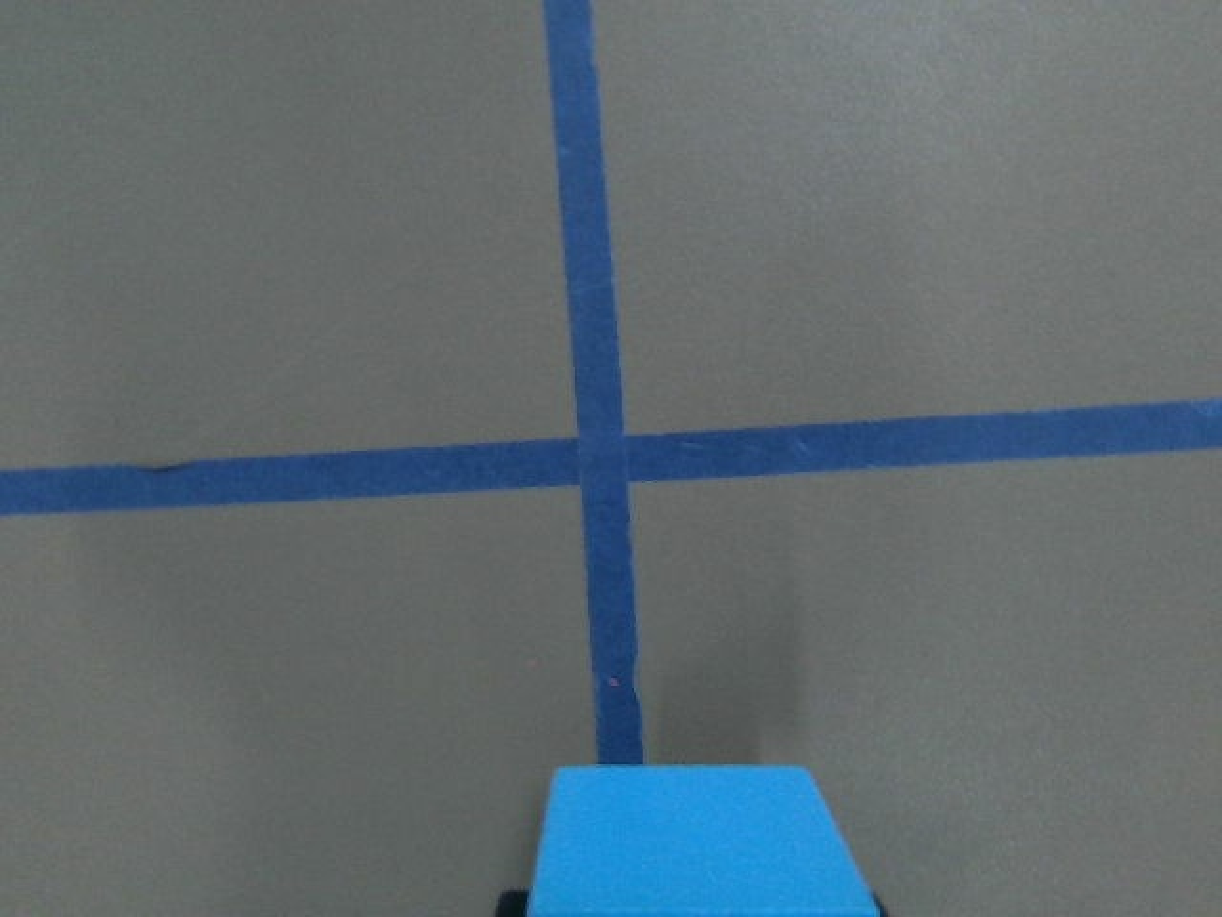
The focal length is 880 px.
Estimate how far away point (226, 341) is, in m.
0.19
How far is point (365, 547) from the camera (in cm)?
19.0
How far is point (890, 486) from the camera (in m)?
0.18
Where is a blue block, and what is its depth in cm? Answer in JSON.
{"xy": [642, 841], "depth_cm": 13.8}
